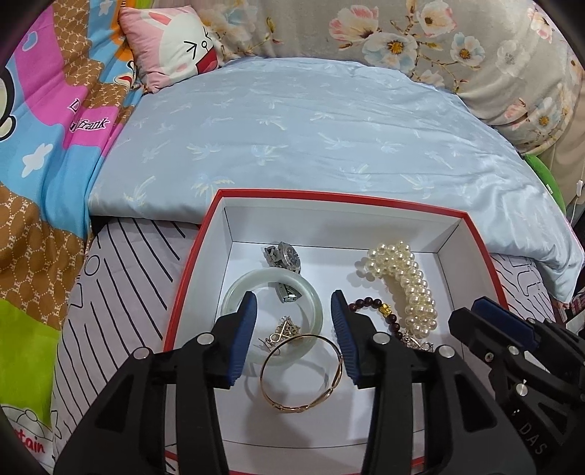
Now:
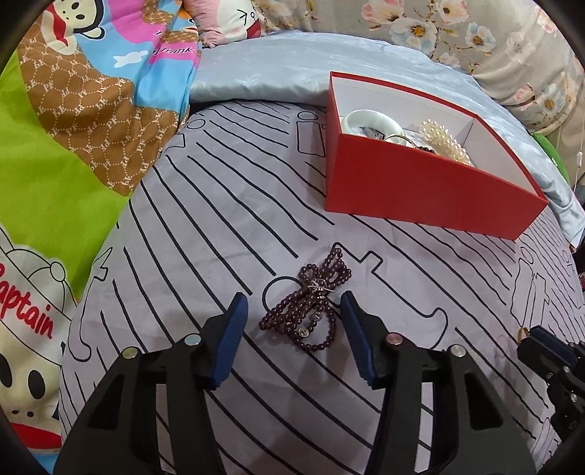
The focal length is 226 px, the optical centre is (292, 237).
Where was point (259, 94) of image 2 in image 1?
[149, 216]
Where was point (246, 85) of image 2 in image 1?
[133, 205]
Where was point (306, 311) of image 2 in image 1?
out of view
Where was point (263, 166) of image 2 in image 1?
hidden
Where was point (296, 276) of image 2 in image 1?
out of view
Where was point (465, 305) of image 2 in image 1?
out of view
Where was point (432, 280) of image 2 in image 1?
out of view
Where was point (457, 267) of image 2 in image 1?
out of view
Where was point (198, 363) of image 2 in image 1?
on the gripper
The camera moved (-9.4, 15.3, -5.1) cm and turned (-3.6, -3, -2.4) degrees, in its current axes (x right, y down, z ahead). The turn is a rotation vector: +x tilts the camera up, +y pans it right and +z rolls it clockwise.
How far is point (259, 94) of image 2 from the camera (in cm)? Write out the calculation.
Match in image 1: (149, 216)
Lens distortion: too large to triangulate
Depth ≈ 26.0 cm
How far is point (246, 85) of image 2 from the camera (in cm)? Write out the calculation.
Match in image 1: (133, 205)
Lens distortion: too large to triangulate
Depth ≈ 25.1 cm
